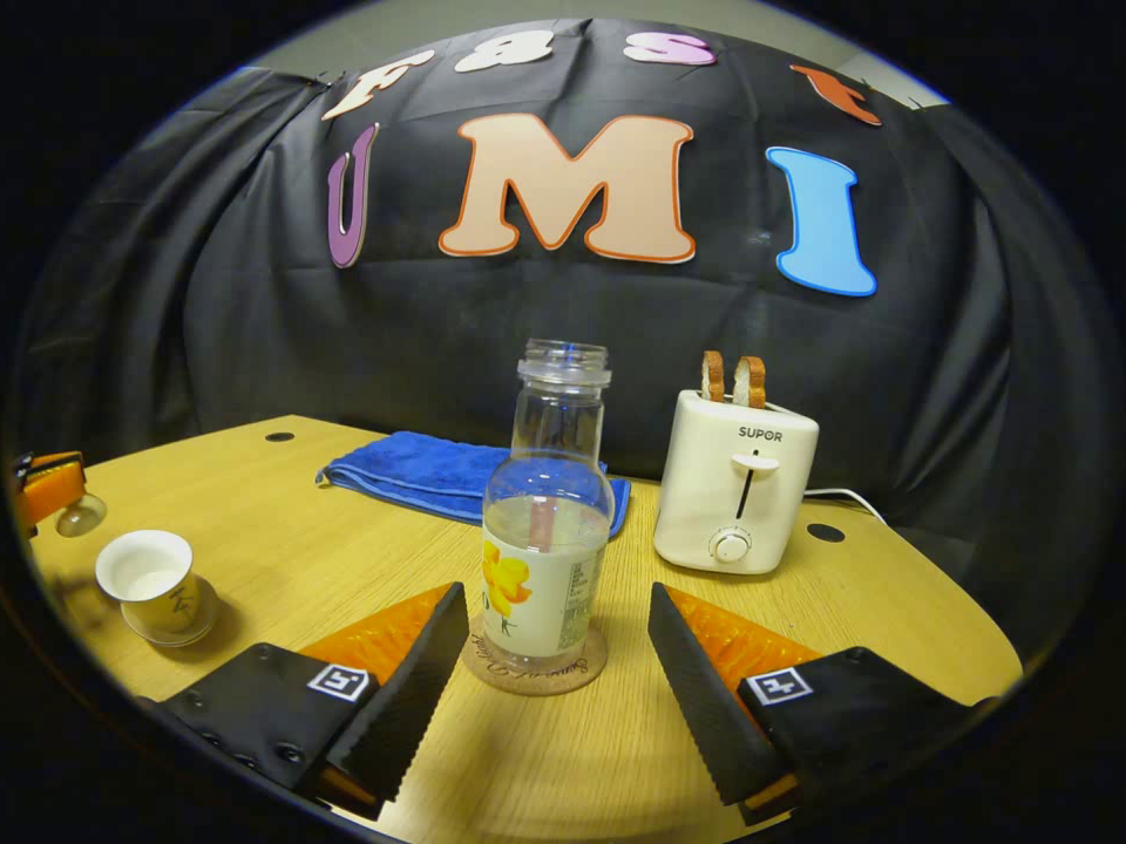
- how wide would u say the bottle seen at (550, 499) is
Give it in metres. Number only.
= 0.047
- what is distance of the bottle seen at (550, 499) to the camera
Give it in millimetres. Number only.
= 127
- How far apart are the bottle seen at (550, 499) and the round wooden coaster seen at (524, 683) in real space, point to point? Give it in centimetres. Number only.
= 11.2
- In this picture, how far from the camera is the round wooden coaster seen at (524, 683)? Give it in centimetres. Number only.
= 14.1
